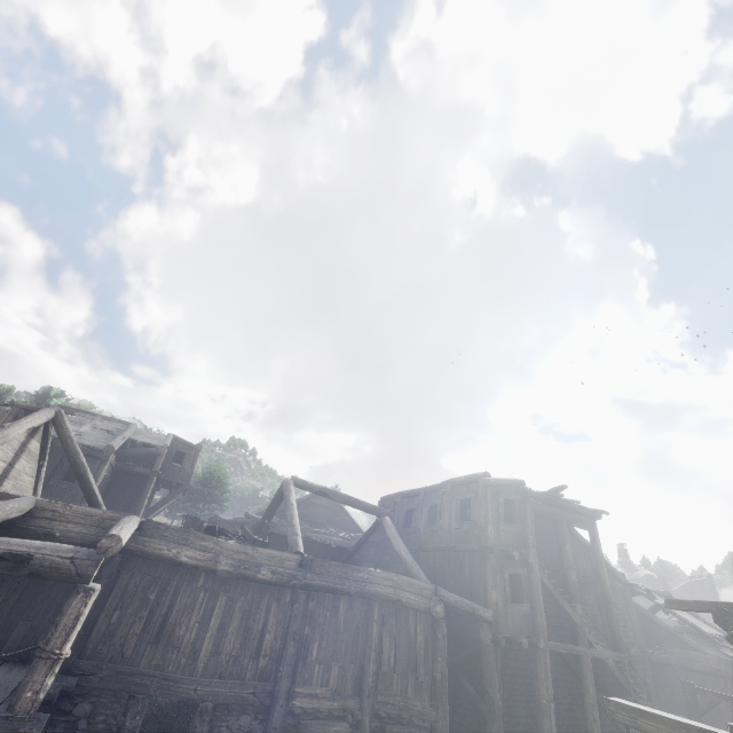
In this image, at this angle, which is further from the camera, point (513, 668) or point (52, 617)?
point (513, 668)

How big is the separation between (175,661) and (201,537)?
2.61 m

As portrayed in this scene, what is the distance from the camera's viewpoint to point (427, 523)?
17938mm

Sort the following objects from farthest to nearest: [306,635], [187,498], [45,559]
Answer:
[187,498]
[306,635]
[45,559]

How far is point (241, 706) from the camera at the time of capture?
28.5 feet

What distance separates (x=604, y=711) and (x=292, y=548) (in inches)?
647

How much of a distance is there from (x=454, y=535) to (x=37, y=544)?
561 inches

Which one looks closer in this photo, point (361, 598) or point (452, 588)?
point (361, 598)

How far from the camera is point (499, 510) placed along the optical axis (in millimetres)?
15328

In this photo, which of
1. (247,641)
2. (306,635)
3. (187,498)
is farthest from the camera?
(187,498)

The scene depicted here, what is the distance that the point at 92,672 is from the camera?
781cm

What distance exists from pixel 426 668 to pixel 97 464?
19.7 metres

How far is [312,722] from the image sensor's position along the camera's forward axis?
29.8 feet

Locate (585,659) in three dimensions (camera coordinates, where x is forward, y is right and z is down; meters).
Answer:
(14.05, 8.41, 11.22)

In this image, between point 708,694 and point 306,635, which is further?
point 708,694

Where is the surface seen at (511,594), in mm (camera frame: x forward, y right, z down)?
(15148, 5988, 9444)

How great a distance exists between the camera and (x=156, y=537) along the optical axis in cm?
935

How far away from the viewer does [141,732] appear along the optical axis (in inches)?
434

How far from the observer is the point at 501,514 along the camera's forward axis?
15.3 metres

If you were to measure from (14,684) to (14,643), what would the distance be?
1365 millimetres

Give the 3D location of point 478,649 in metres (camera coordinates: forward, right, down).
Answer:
(12.95, 3.95, 10.02)

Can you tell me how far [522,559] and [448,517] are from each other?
338 centimetres

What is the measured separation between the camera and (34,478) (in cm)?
1438
